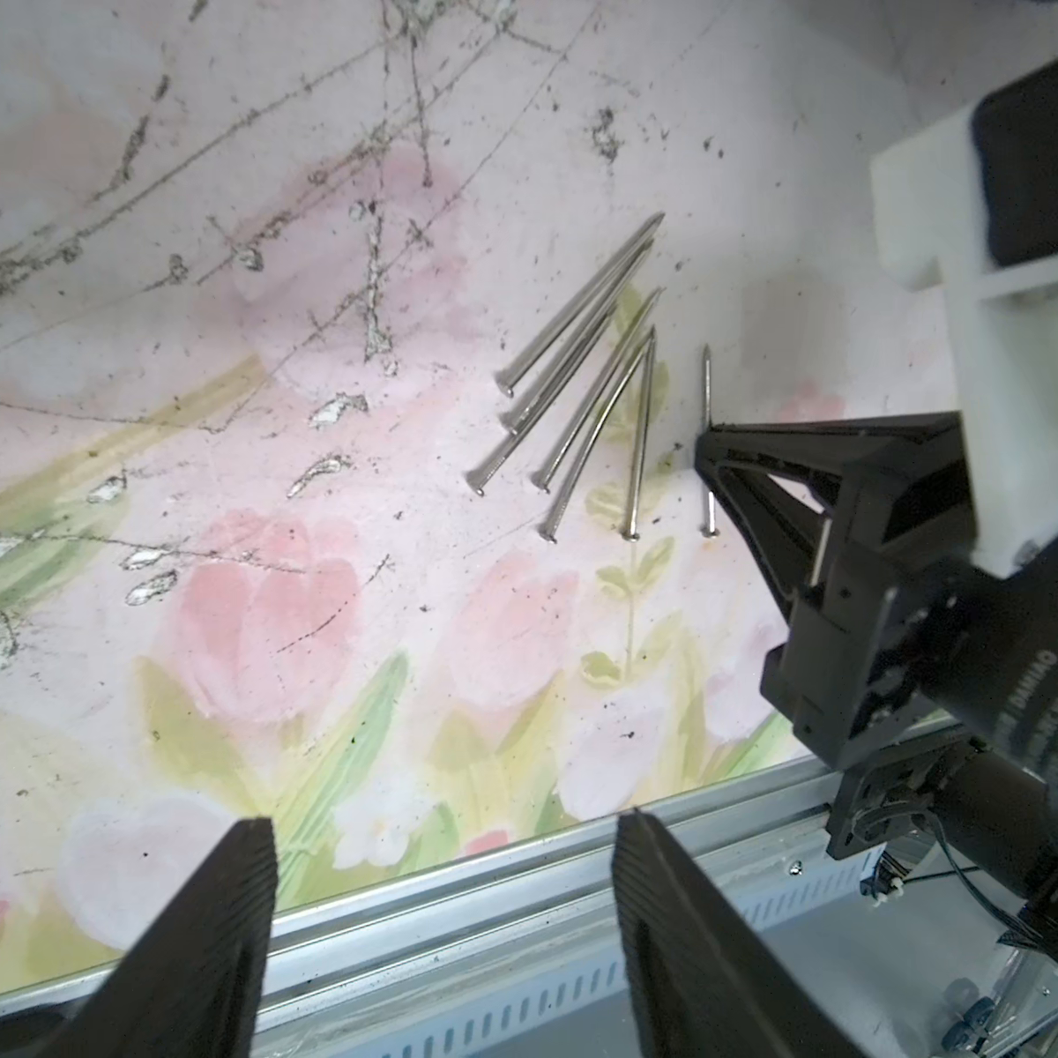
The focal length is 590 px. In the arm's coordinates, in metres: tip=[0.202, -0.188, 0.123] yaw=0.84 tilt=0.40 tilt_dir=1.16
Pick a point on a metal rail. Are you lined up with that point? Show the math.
Metal rail: at (525, 905)
Spot straight below the gripper: (315, 568)
Gap right in the image ~ 0.090 m
Gap up in the image ~ -0.188 m
Image right, in the arm's axes = (cos(yaw), sin(yaw)) = (cos(0.84), sin(0.84)) = (0.667, 0.745)
Image up, in the arm's axes = (-sin(yaw), cos(yaw)) = (-0.745, 0.667)
Move = gap right * image right + gap up * image up = 0.090 * (0.667, 0.745) + (-0.188) * (-0.745, 0.667) = (0.200, -0.058) m
Goal = tip + move = (0.202, -0.188) + (0.200, -0.058) = (0.402, -0.246) m
Distance to move = sqrt(0.200**2 + (-0.058)**2) = 0.208 m
Lined up (within 0.02 m)? 0.208 >= 0.02, so no
